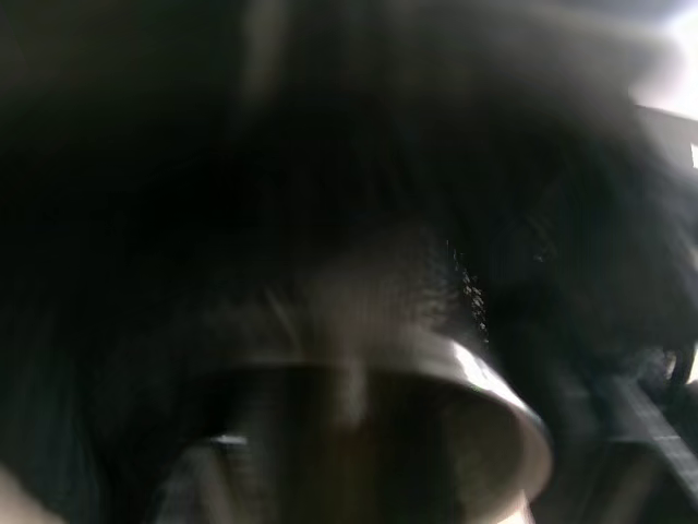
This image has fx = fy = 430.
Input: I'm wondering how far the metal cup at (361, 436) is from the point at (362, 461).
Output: 4 millimeters.
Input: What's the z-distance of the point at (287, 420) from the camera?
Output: 68 millimeters.
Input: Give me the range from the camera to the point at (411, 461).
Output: 71 millimeters.
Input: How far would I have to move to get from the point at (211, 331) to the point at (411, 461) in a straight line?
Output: 42 millimeters.
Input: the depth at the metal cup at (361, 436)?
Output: 70 millimeters.
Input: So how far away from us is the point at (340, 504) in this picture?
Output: 67 millimeters.
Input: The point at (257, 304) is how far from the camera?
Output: 84 millimeters.
